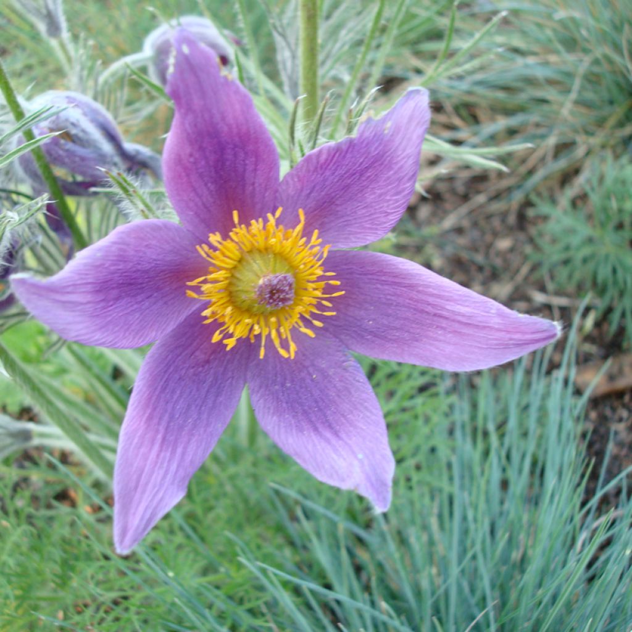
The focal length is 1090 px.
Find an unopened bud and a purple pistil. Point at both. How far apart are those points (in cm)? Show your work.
Unopened bud: at (82, 145), depth ≈ 17.1 cm
Purple pistil: at (275, 291), depth ≈ 16.4 cm
Gap across the image ≈ 3.8 cm
Depth gap = 17.1 - 16.4 = 0.7 cm
Distance = √(gap across the image² + depth gap²) = √(3.8² + 0.7²) = 3.9 cm
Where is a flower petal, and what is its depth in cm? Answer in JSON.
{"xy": [173, 424], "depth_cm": 15.7}
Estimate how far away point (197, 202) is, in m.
0.158
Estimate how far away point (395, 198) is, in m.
0.159
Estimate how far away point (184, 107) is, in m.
0.149
